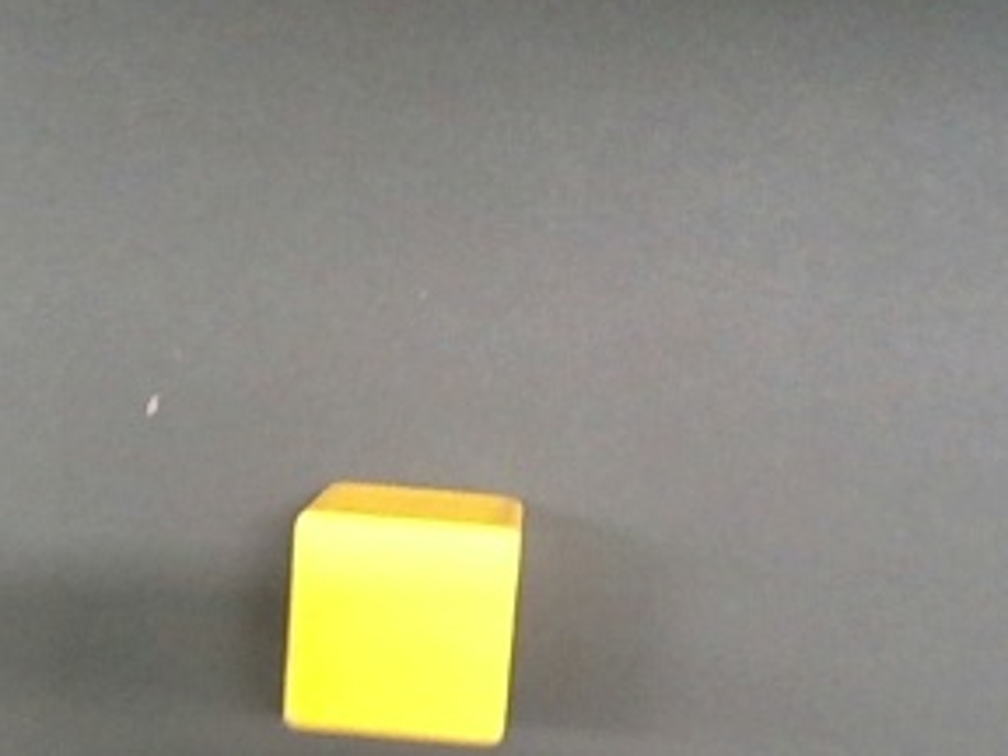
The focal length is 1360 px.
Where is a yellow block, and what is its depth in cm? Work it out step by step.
Pixel: (404, 572)
Endpoints: (292, 603), (512, 622)
Apparent size = √((512 − 292)² + (622 − 603)²) = 221 px
True size ≈ 4.9 cm
Distance = focal length × true size / apparent size = 1360 × 4.9 / 221 = 30.2 cm
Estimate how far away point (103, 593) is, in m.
0.351
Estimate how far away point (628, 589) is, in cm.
35.0
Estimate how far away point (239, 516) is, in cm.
34.8
